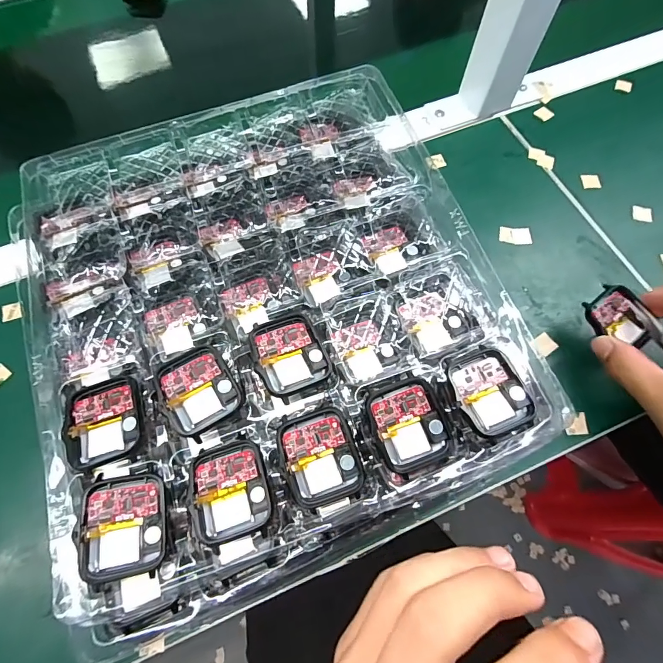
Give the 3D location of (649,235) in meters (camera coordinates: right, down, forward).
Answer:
(0.279, -0.085, 0.343)

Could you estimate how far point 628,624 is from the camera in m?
0.852

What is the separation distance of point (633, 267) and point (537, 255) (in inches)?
3.08

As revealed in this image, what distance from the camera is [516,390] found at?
0.208m

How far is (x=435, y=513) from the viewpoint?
260mm

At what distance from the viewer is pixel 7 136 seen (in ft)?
2.626

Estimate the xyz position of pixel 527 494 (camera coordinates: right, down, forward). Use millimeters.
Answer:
(464, 387, 927)

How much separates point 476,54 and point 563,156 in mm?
128

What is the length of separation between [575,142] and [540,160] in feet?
0.153

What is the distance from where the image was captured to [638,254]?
33.5 cm

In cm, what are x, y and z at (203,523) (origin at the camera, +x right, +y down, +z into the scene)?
(-6.2, 9.2, 18.3)

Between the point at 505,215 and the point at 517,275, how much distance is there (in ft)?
0.205

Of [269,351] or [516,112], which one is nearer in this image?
[269,351]

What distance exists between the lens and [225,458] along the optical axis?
0.645 feet

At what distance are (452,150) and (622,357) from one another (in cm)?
23.7

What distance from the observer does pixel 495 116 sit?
0.394 meters

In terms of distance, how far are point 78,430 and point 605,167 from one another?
47.5 centimetres

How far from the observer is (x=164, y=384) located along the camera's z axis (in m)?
0.201

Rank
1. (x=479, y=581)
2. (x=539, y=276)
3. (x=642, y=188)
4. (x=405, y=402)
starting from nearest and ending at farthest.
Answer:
(x=479, y=581) → (x=405, y=402) → (x=539, y=276) → (x=642, y=188)

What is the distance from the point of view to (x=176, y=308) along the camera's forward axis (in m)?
0.231

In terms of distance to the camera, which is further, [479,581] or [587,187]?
[587,187]

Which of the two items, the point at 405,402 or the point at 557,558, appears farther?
the point at 557,558

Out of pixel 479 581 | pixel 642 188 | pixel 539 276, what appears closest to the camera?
pixel 479 581
